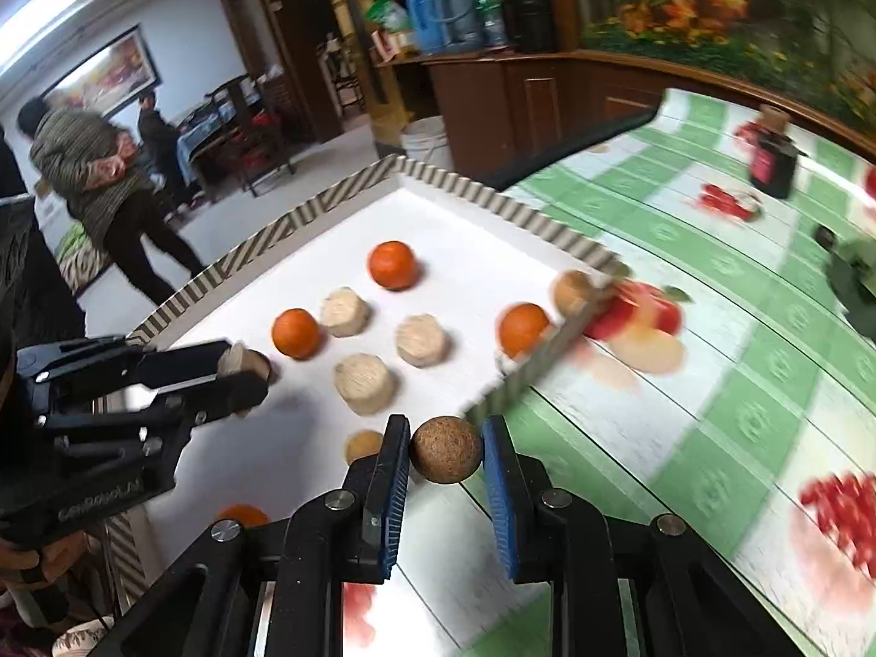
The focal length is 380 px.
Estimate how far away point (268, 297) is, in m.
0.273
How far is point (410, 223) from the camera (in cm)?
29.8
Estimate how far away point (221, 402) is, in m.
0.141
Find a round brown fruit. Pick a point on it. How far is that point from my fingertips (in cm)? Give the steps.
Where the fingertips would meet: at (441, 436), depth ≈ 12.9 cm
Round brown fruit: at (445, 448), depth ≈ 11.0 cm
Forward = object depth - fingertip depth = 11.0 - 12.9 = -1.9 cm
Right of the fingertips ≈ 0.1 cm
Down from the fingertips ≈ -0.2 cm
Straight-line distance = √(forward² + right² + down²) = √((-1.9)² + 0.1² + (-0.2)²) = 1.9 cm
